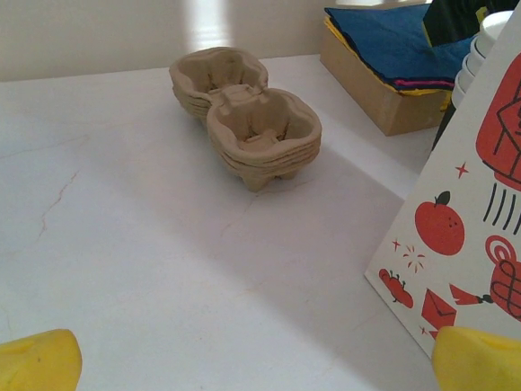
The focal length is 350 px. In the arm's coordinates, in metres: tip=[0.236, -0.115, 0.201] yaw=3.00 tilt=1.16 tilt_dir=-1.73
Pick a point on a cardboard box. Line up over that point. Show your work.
Cardboard box: at (384, 102)
Going straight down, the gripper lands: below the picture
Gap right in the picture ≈ 0.165 m
Gap up in the picture ≈ 0.351 m
Picture right, in the arm's axes = (cos(yaw), sin(yaw)) = (cos(3.00), sin(3.00)) = (-0.990, 0.141)
Picture up, in the arm's axes = (-sin(yaw), cos(yaw)) = (-0.141, -0.990)
Move = gap right * picture right + gap up * picture up = 0.165 * (-0.990, 0.141) + 0.351 * (-0.141, -0.990) = (-0.213, -0.324) m
Goal = tip + move = (0.236, -0.115) + (-0.213, -0.324) = (0.023, -0.439) m
Length of the move = sqrt((-0.213)^2 + (-0.324)^2) = 0.388 m
Lined up to begin with (within 0.02 m)? 0.388 >= 0.02, so no
